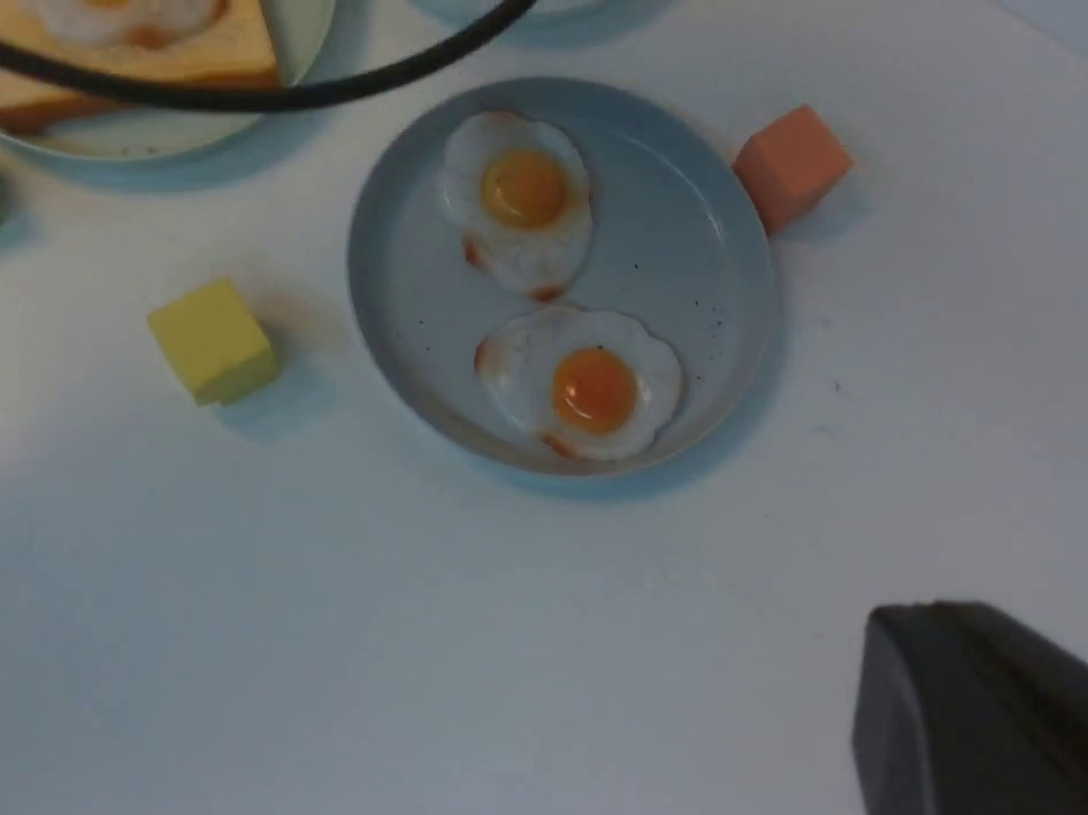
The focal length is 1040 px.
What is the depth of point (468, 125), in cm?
47.6
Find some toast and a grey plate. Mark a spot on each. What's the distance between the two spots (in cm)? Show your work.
Toast: pixel (223, 55), depth ≈ 45.0 cm
Grey plate: pixel (677, 268), depth ≈ 48.3 cm
Difference in the image plane ≈ 21.8 cm
Depth difference = 48.3 − 45.0 = 3.3 cm
Distance = √(difference in the image plane² + depth difference²) = √(21.8² + 3.3²) = 22.0 cm
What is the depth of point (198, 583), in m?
0.41
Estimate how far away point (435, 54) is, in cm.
48.7
